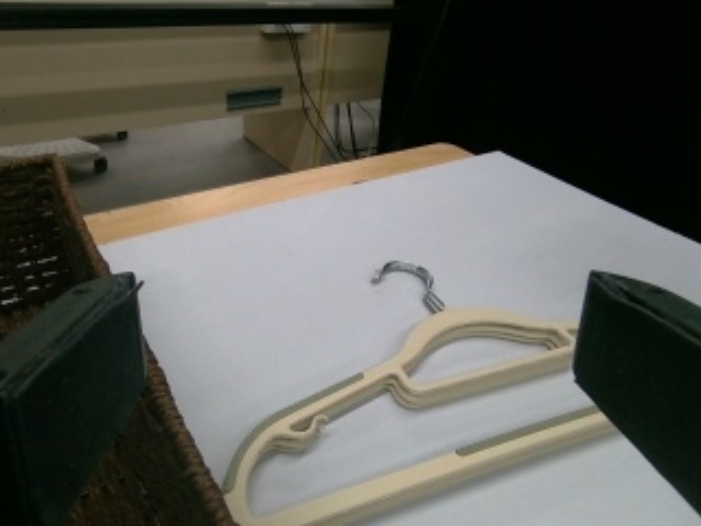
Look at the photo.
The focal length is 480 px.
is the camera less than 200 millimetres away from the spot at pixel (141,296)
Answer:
No.
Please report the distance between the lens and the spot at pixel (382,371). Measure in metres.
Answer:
0.346 metres.
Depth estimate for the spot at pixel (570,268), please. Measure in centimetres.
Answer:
50.5 centimetres.
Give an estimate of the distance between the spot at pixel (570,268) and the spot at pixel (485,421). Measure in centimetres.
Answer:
24.2 centimetres.
